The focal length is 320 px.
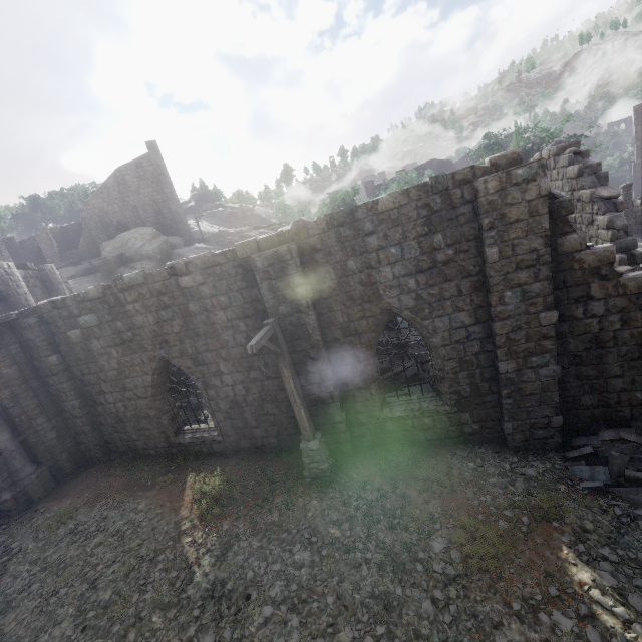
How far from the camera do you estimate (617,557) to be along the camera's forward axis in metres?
5.78

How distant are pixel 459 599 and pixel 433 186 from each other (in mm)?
8126

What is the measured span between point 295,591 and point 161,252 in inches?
1428

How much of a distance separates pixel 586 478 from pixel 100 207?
4810 centimetres

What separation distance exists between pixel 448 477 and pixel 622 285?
5.95 m

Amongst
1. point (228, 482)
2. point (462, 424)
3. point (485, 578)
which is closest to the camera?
point (485, 578)

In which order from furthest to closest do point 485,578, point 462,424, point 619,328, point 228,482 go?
1. point 228,482
2. point 462,424
3. point 619,328
4. point 485,578

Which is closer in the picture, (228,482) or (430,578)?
(430,578)

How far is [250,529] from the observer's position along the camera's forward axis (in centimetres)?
805

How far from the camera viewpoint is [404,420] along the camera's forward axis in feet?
31.0

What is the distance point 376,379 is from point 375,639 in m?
5.43

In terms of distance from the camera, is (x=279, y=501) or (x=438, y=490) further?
(x=279, y=501)

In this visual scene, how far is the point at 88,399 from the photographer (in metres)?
11.9

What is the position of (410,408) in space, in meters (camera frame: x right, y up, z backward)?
(2.60, -2.54, -9.30)

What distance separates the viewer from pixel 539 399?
319 inches

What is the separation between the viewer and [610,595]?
534 cm

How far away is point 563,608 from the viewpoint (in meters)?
5.29

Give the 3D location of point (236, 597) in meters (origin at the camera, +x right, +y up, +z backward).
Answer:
(-1.73, -5.64, -6.55)

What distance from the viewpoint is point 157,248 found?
35.4m

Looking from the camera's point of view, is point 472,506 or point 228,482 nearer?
point 472,506

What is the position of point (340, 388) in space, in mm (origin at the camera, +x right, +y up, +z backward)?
(583, -2019, -9570)

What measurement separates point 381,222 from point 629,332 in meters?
6.29

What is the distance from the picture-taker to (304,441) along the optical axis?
894cm
